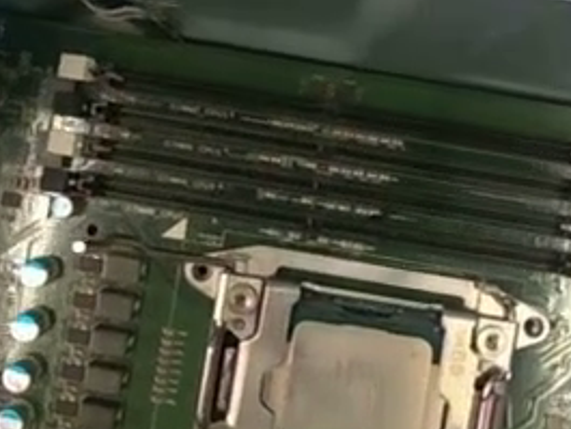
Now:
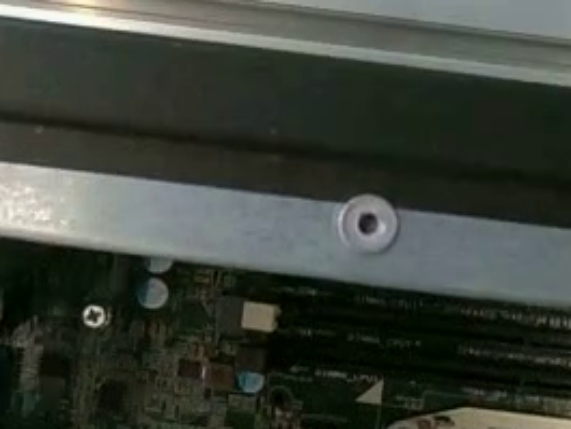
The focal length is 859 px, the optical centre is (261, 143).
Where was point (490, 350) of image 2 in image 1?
[285, 194]
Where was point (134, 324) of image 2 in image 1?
out of view
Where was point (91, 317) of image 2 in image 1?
out of view
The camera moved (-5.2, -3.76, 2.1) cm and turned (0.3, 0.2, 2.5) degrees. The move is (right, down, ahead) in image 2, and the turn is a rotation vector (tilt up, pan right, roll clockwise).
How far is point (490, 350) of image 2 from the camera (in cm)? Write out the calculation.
In image 1: (285, 194)
Lens distortion: small
Without the rotation = (285, 194) rotated by (-0.3, -0.2, -2.5) degrees = (284, 197)
Parallax in x = 284 - 490 = -206 px
Pixels from centre = 284 - 261 = 23 px
Depth = (focal length × move right - pixels from centre × move ahead) / parallax = (859 × (-5.2) - 23 × 2.1) / (-206) = (-4466.8 - 48.3) / (-206) = -4515.1 / (-206) = 21.9 cm
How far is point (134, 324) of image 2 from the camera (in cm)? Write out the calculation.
In image 1: out of view, so can't triangulate
Estimated depth ≈ 22.0 cm
